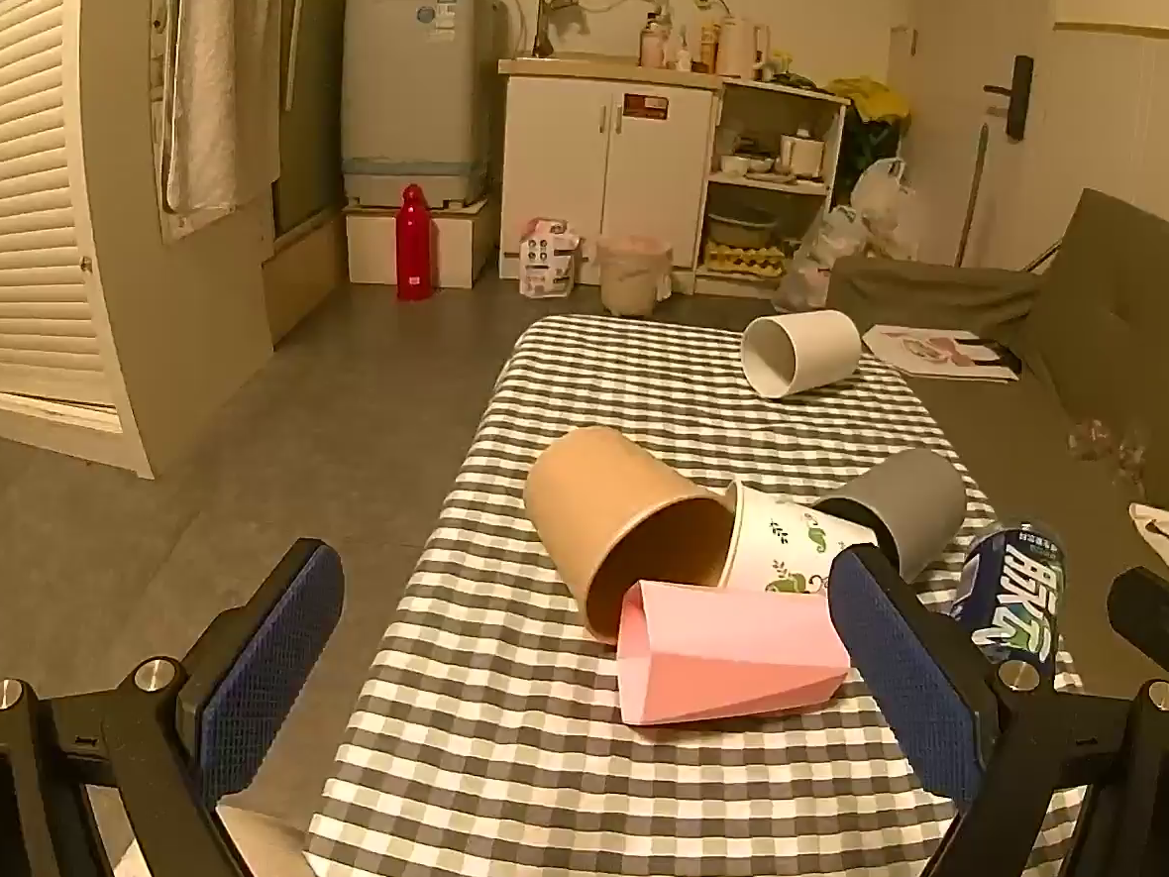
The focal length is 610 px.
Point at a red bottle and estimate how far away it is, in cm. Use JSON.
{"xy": [416, 284], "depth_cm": 199.2}
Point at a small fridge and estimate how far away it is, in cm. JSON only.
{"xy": [421, 43], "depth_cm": 171.5}
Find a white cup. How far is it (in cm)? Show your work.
Location: (791, 352)
Endpoints: (796, 314), (806, 390)
Size in the image = √((806 − 796)² + (390 − 314)²) = 77 px
True size ≈ 6.6 cm
Distance from the camera = focal length × true size ÷ size in the image = 610 × 6.6 ÷ 77 = 52.3 cm
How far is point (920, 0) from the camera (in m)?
1.803
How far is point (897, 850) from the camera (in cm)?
17.3
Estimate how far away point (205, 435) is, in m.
1.211
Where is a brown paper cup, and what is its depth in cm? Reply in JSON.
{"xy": [614, 517], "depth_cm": 25.6}
